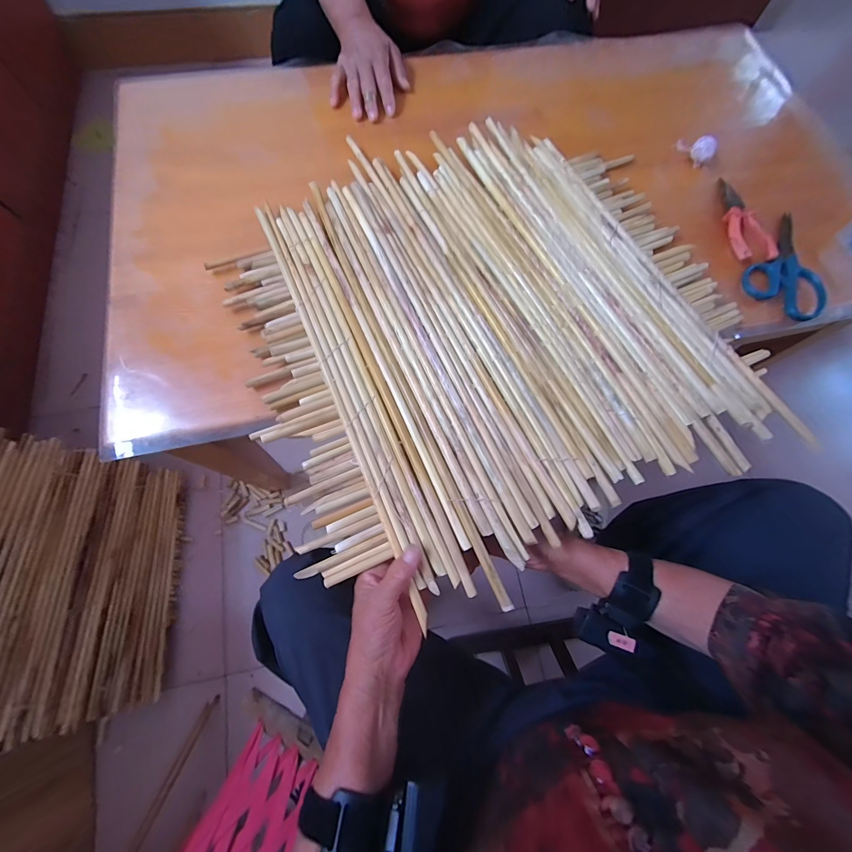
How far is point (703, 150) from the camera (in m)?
0.515
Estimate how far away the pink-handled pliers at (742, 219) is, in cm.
48.9
